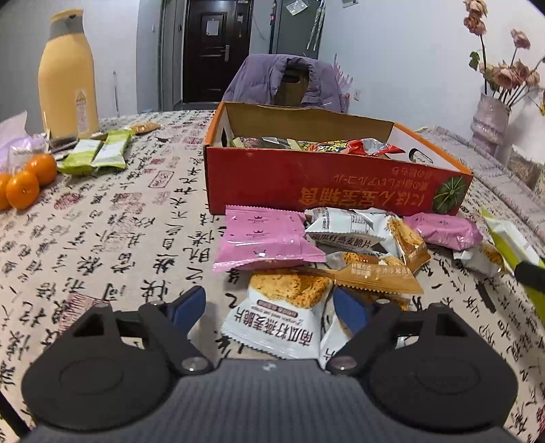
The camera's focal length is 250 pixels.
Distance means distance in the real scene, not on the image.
The distance of pixel column 160, row 346 from pixel column 172, row 189 is about 23.8 centimeters.
The distance of pixel column 340, row 308 from pixel column 389, row 327 is about 5.4 centimeters.
The distance of pixel column 129, row 44 from pixel column 149, row 135 is about 239.1 centimeters.
Pixel column 389, row 327 appears at a camera distance of 7.6 centimeters.
Between pixel column 129, row 44 and pixel column 340, row 308, the one more in the foreground is pixel column 340, row 308.
